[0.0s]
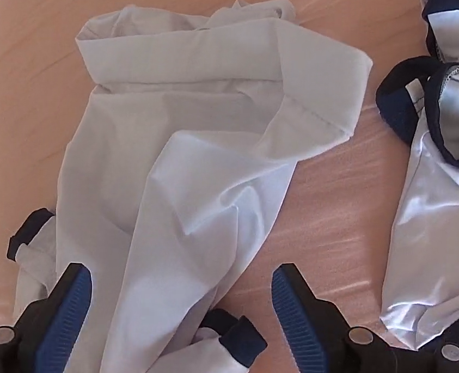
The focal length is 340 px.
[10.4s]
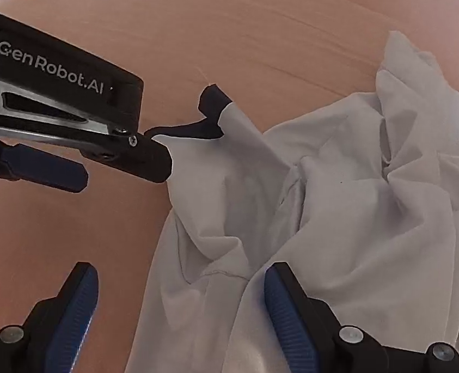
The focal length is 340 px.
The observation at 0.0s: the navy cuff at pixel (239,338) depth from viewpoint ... 160 mm
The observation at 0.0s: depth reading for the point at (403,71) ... 160 mm
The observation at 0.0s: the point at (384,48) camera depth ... 181 mm
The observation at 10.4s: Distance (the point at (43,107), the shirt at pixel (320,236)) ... 129 mm
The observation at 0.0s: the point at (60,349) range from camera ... 75 mm
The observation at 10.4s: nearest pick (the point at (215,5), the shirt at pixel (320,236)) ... the shirt at pixel (320,236)
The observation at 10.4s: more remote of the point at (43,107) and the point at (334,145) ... the point at (334,145)
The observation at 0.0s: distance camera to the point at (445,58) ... 147 mm
